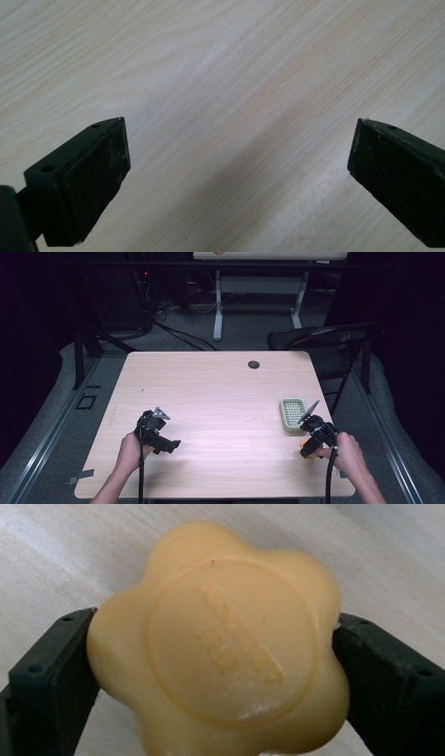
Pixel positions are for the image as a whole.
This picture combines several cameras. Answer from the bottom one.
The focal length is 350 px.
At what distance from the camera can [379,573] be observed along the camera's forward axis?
14.3 centimetres

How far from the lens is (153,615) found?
7.3cm

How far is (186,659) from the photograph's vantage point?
0.072 m

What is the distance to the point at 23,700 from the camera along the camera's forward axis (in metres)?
0.065

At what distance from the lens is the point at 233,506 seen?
12.8 centimetres

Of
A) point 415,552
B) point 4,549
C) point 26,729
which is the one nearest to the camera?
point 26,729

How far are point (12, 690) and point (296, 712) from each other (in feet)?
0.188

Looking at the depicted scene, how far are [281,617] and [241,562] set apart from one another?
0.014 m

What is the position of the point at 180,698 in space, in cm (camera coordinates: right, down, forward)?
(-0.9, 1.4, 7.3)

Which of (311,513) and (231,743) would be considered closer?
(231,743)

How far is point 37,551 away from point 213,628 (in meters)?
0.089

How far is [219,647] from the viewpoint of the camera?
0.237 feet

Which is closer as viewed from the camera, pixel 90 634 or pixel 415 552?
pixel 90 634

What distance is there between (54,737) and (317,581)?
66 mm

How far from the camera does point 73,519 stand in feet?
0.396

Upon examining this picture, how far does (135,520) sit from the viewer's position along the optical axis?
0.124 metres

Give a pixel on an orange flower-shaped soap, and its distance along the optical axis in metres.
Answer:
[217,652], 0.072 metres

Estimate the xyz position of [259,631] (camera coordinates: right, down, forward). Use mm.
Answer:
(7, 0, 73)
